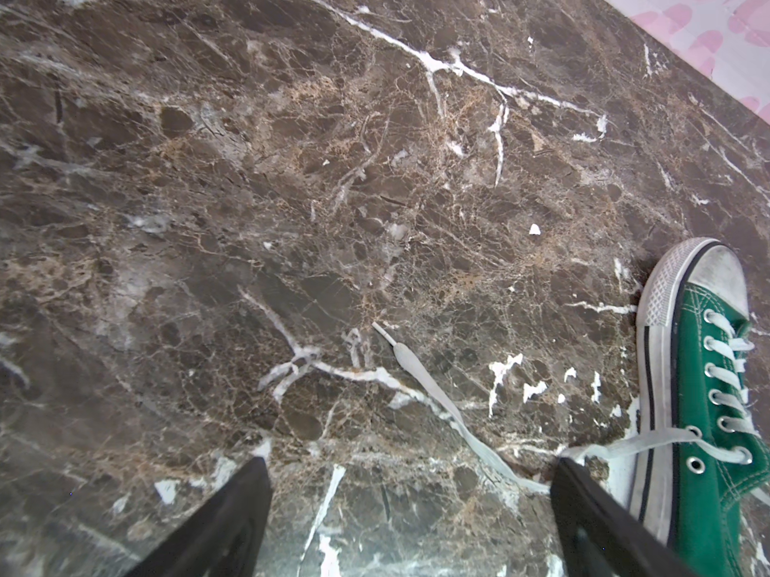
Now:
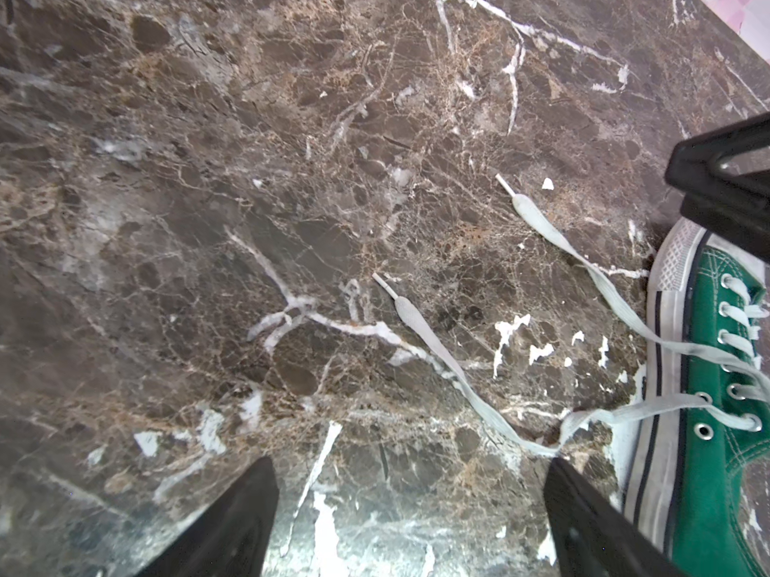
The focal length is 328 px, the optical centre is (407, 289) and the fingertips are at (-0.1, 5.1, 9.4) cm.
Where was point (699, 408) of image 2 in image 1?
[689, 442]
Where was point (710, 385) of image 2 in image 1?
[700, 419]
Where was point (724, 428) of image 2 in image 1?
[716, 462]
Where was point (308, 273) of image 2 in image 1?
[313, 324]
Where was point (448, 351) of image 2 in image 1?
[445, 392]
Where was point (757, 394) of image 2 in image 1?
[746, 426]
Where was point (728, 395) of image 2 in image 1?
[718, 428]
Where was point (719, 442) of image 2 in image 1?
[712, 476]
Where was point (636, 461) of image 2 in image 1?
[633, 495]
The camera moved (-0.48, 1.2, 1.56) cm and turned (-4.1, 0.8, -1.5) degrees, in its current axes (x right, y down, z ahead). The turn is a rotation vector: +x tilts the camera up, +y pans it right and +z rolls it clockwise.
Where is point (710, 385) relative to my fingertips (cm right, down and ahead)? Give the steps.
Same point in image 1: (700, 419)
Lens distortion: small
With the camera's turn undone = (700, 419) rotated by (4.1, -0.8, 1.5) degrees = (681, 398)
Shift in x = 681 - 710 = -29 px
Pixels from centre = 681 - 407 = 274 px
Depth = (focal length * move right - pixels from centre * move ahead) / shift = (328 * (-0.48) - 274 * 1.56) / (-29) = (-157.44 - 427.44) / (-29) = -584.88 / (-29) = 20.2 cm
Right of the camera: about 18.9 cm
Down from the camera: about 5.6 cm
Offset = (right, down, depth) - fingertips = (18.9, 5.6, 20.2) - (-0.1, 5.1, 9.4) = (19.0, 0.5, 10.8) cm
Between the fingers? no
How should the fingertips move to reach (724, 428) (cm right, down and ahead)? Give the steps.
Same point in image 1: (716, 462)
Lens distortion: small
With the camera's turn undone = (716, 462) rotated by (4.1, -0.8, 1.5) degrees = (693, 439)
Shift in x = 693 - 724 = -31 px
Pixels from centre = 693 - 407 = 286 px
Depth = (focal length * move right - pixels from centre * move ahead) / shift = (328 * (-0.48) - 286 * 1.56) / (-31) = (-157.44 - 446.16) / (-31) = -603.6 / (-31) = 19.5 cm
Right of the camera: about 19.0 cm
Down from the camera: about 7.8 cm
Offset = (right, down, depth) - fingertips = (19.0, 7.8, 19.5) - (-0.1, 5.1, 9.4) = (19.1, 2.7, 10.1) cm
Between the fingers? no
